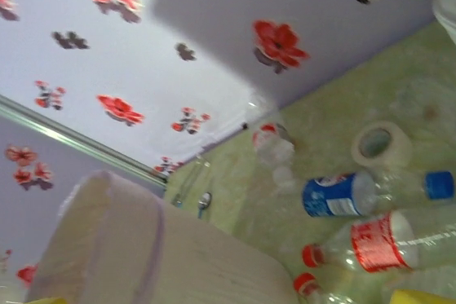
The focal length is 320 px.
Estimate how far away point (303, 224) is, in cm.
50.1
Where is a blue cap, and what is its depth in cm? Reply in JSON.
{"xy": [438, 181], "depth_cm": 32.7}
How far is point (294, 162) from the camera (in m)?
0.574
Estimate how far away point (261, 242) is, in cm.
55.8
